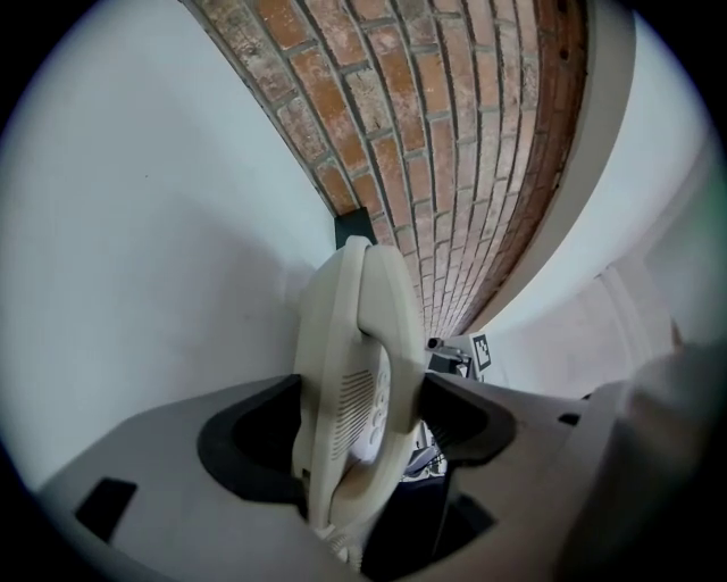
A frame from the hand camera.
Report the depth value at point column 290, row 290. 16.7 centimeters
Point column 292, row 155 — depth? 24.7 centimeters
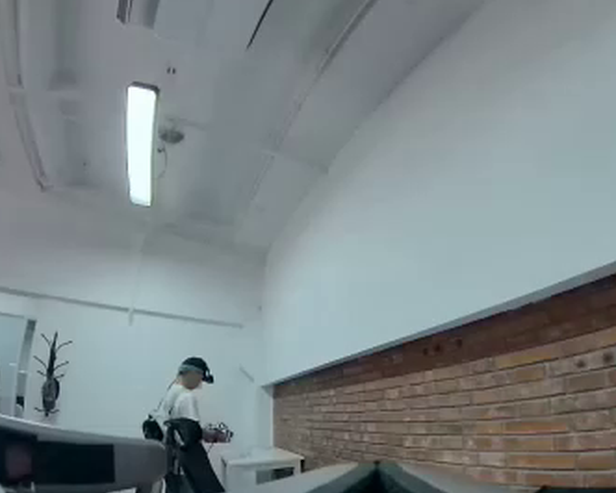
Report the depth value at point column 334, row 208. 217.1 centimeters
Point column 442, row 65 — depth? 144.6 centimeters
